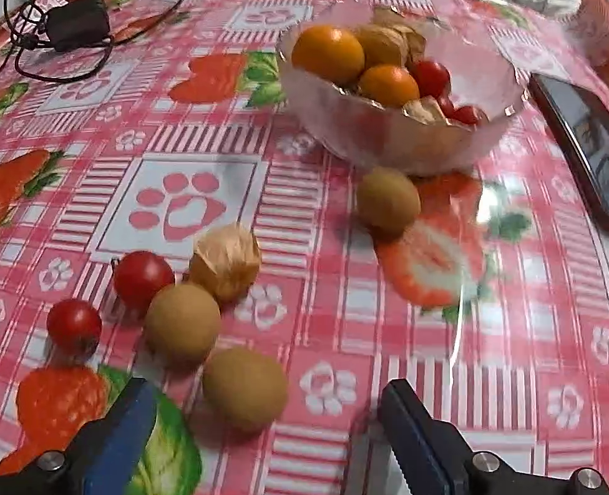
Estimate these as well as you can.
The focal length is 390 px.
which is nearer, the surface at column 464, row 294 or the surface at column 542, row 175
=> the surface at column 464, row 294
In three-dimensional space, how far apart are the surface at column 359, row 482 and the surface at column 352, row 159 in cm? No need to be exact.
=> 13cm
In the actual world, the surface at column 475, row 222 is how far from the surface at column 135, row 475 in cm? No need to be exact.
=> 17cm
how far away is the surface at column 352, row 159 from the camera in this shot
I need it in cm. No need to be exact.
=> 17cm
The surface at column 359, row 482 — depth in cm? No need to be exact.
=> 10cm
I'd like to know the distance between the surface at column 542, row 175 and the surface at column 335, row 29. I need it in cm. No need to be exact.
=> 14cm
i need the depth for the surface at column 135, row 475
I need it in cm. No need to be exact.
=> 10cm
